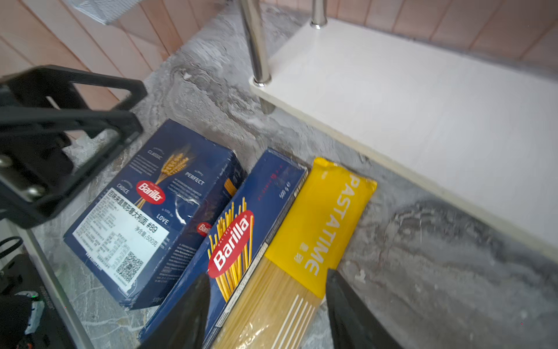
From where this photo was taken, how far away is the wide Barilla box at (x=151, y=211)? 232 mm
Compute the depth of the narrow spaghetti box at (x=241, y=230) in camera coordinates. 241 mm
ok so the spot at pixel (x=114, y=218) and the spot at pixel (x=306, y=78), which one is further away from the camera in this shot the spot at pixel (x=306, y=78)
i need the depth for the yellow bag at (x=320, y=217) 244 mm
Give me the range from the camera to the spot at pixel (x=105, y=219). 238 mm
